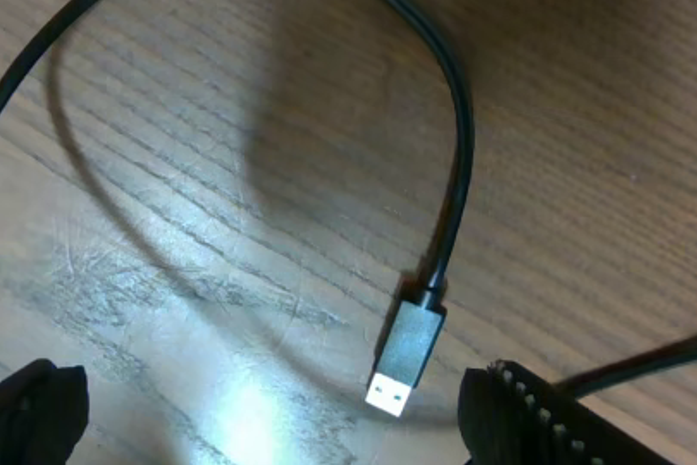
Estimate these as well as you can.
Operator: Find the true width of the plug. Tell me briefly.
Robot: Best guess: 0.015 m.
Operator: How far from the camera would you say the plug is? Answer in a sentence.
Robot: Its depth is about 0.172 m.
